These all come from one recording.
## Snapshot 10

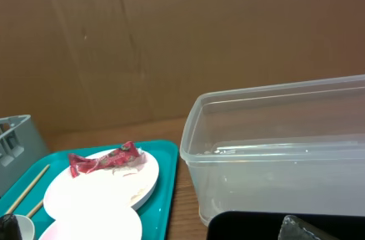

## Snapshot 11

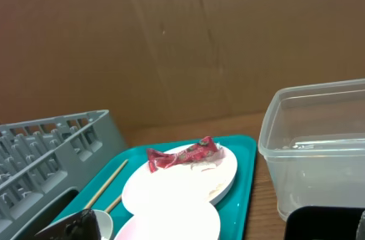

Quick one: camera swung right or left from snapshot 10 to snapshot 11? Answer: left
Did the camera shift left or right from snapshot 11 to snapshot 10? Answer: right
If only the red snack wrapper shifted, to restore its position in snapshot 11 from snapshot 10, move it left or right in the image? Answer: right
